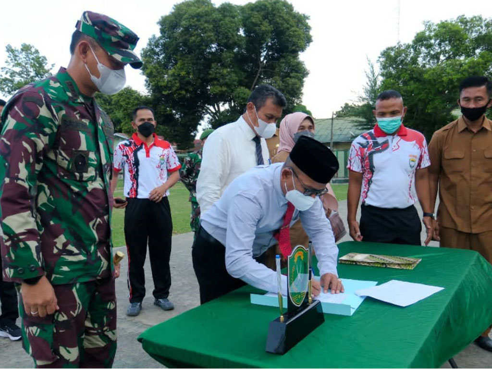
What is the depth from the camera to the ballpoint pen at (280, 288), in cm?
134.2
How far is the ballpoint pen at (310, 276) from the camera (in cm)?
160.1
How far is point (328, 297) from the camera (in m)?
1.72
